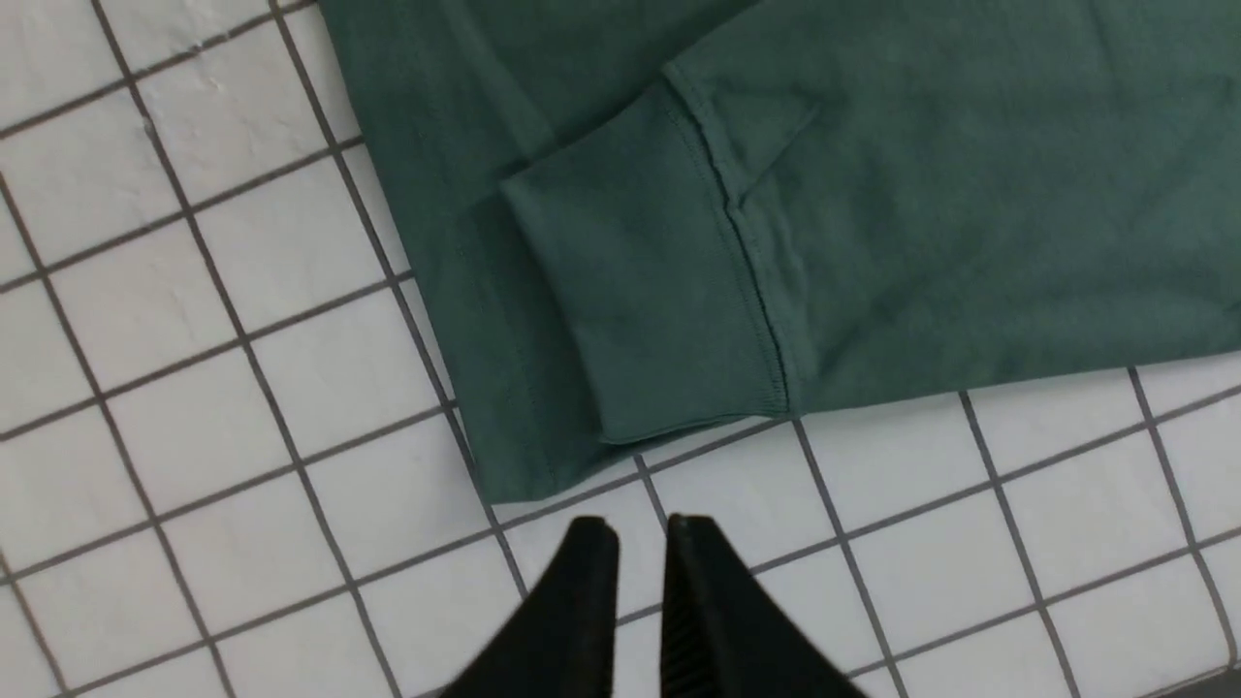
narrower than 1 inch, the ribbed cuff located at x=618, y=202?
A: No
B: Yes
Answer:
A
Estimate the actual length of the ribbed cuff located at x=618, y=202.
A: 21.3 inches
B: 6.6 inches
C: 3.7 inches
D: 11.8 inches
Answer:
C
Please tell me the depth of the ribbed cuff located at x=618, y=202 as seen from the camera.
A: 10.2 inches
B: 17.9 inches
C: 5.8 inches
D: 3.3 inches
Answer:
A
